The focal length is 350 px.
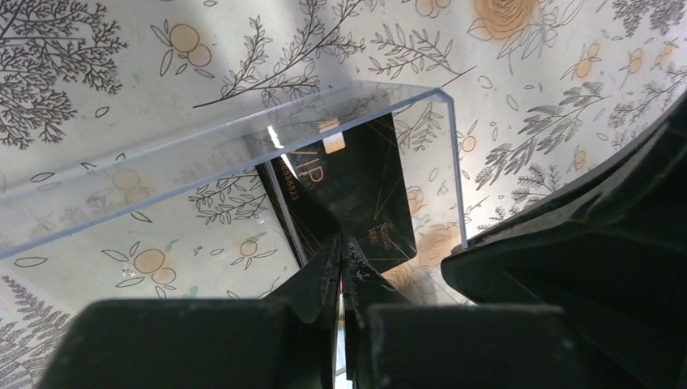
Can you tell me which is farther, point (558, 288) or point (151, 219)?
point (151, 219)

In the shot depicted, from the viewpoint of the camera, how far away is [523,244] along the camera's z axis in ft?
0.312

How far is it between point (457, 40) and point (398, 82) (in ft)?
0.122

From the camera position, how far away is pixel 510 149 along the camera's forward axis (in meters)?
0.211

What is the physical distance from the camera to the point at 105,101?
0.127m

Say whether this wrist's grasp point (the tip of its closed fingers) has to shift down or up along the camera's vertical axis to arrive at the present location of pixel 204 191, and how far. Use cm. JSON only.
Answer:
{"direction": "up", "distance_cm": 2.2}

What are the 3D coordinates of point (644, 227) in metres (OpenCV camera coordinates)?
(0.054, 0.005, 0.063)

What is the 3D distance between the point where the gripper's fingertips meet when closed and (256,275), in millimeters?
55

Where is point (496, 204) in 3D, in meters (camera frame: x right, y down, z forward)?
(0.097, 0.004, 0.223)

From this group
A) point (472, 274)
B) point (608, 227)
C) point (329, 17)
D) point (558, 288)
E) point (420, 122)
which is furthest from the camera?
point (420, 122)

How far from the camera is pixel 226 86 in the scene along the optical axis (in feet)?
0.461

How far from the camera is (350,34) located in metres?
0.151

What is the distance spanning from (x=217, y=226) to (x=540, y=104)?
0.195 m

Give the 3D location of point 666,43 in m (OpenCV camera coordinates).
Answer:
(0.212, -0.102, 0.228)

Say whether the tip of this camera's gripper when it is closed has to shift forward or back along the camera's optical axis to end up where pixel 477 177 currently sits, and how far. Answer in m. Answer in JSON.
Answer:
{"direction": "forward", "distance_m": 0.060}

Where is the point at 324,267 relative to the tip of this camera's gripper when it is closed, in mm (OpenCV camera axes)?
(-4, 2, -46)

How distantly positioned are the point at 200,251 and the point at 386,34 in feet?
0.429

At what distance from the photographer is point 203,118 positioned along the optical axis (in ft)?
0.464

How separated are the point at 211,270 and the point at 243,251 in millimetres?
17

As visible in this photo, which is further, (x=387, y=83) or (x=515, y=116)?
(x=515, y=116)

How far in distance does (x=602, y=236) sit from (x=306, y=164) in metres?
0.098

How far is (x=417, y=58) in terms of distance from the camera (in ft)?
0.548

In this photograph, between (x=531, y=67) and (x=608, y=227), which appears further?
(x=531, y=67)

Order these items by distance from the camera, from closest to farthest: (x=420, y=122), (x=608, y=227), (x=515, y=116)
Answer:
(x=608, y=227)
(x=420, y=122)
(x=515, y=116)

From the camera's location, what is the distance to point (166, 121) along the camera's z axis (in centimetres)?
13.7

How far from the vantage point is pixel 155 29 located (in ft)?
0.410

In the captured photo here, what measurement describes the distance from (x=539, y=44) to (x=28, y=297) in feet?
0.896
